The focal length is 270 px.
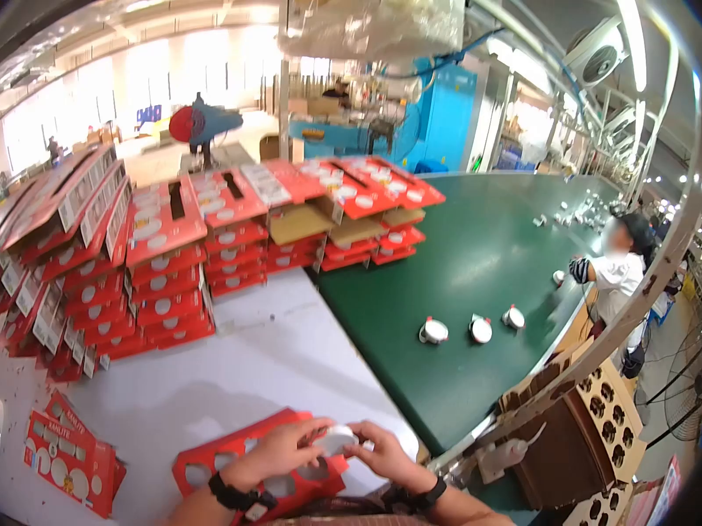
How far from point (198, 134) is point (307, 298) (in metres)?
1.200

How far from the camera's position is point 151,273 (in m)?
0.482

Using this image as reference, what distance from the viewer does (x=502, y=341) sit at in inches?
30.36

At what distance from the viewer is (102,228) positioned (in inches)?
13.94

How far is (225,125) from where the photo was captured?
1.297 m

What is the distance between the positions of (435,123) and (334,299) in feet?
10.732

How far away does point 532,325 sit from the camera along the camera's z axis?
82.6 centimetres

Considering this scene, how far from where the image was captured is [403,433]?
1.740 ft

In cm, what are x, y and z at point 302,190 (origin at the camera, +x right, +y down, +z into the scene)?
(-13.7, -20.8, 74.9)

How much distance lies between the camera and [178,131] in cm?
116.8

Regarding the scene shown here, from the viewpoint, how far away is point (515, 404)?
514mm

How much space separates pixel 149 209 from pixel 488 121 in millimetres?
4736

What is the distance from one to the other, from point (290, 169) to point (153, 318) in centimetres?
64.5

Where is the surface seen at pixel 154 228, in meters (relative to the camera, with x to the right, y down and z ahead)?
(-0.417, -0.078, 0.460)

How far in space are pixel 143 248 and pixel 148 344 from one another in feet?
1.044

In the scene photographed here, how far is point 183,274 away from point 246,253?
236 mm

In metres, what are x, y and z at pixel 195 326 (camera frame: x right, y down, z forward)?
(-0.400, 0.164, 0.601)

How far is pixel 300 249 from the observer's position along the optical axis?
89.2cm
